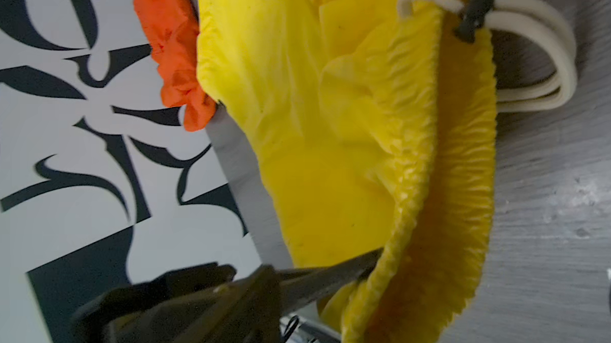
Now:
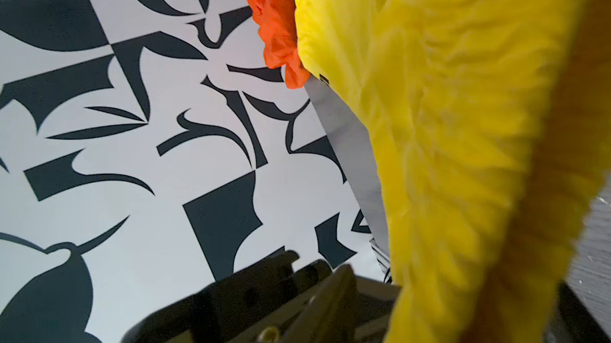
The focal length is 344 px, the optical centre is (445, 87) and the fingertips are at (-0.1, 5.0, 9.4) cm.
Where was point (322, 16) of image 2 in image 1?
[234, 45]
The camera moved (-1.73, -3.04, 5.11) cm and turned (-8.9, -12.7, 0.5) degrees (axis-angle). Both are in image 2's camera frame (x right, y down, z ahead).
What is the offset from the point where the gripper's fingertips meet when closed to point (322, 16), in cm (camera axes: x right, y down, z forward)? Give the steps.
Same point in image 1: (234, 45)
Lens distortion: small, but non-square pixels can throw off triangulation
Depth by eye ≈ 31.1 cm
Right of the camera ≈ -11.2 cm
Down from the camera ≈ -6.0 cm
Offset = (right, down, depth) − fingertips = (-11.2, -6.0, 31.1) − (-0.1, 5.0, 9.4) = (-11.1, -11.0, 21.7) cm
If I closed now, would that point be between the fingertips? no
